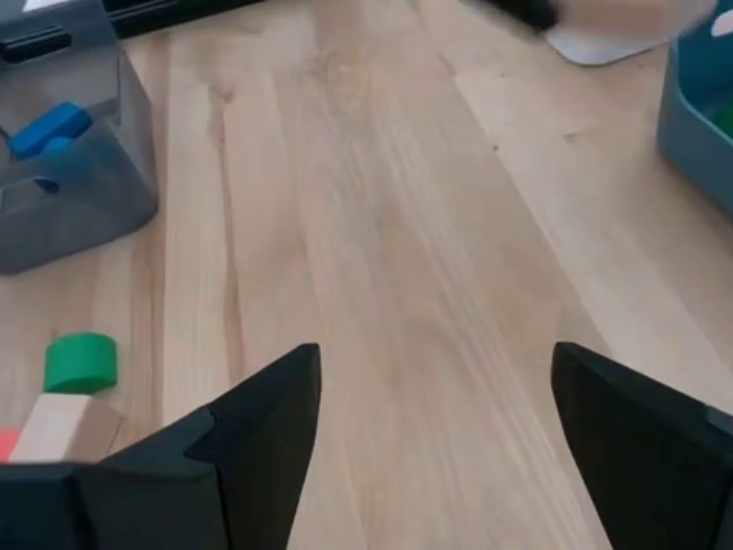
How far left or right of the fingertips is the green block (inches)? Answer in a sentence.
Relative to the jaws, the side-to-side position of the green block is 7.0 inches to the left.
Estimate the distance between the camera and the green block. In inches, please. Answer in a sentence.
The estimated depth of the green block from the camera is 10.5 inches.
